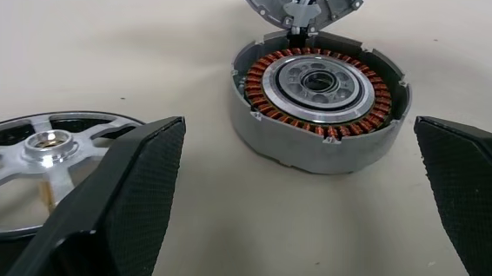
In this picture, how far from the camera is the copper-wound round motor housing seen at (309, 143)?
Its depth is about 0.151 meters.
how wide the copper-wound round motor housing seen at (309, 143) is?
Approximately 0.086 meters.
